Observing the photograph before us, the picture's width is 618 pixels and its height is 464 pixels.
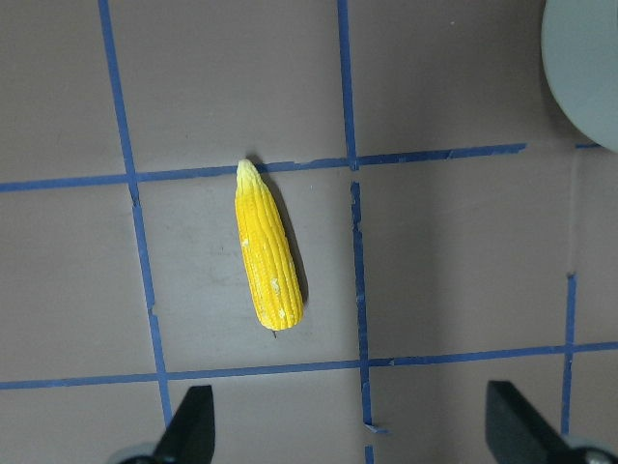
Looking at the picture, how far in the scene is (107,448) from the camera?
1.824 ft

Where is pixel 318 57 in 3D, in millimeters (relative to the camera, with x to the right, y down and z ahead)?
(5, -177, 455)

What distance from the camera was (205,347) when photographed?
0.53 metres

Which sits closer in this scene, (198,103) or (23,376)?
(198,103)

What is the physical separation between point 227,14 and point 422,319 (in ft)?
1.28

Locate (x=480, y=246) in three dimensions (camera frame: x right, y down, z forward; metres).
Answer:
(0.186, 0.017, 0.498)

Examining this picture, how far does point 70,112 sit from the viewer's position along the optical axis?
467 millimetres

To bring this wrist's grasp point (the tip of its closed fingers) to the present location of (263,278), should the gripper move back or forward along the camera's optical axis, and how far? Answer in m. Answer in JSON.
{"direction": "forward", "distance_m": 0.318}

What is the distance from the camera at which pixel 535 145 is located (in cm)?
47.3

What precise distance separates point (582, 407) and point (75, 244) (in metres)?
0.63

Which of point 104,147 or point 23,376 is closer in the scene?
point 104,147

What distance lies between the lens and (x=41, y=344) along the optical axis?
1.723ft

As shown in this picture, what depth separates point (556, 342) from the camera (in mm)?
523

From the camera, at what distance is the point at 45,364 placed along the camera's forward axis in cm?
53.1

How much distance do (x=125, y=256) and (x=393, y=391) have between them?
0.35 m

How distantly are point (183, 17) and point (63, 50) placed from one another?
12.9 cm

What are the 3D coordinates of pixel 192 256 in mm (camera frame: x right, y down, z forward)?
(-136, 29, 502)

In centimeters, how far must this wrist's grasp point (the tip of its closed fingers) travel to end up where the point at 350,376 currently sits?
39.2

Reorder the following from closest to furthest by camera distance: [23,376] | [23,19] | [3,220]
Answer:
[23,19] → [3,220] → [23,376]

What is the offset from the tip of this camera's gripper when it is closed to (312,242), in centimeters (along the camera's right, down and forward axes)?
(-1.3, -4.6, 33.8)

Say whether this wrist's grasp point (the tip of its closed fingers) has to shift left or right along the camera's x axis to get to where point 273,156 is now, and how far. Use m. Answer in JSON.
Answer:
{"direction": "left", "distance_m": 0.054}

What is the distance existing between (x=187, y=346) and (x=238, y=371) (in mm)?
68

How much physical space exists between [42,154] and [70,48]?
0.373 feet

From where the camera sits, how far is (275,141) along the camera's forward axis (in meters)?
0.47

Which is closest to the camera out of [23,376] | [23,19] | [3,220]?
[23,19]

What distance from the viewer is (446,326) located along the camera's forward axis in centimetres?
51.9
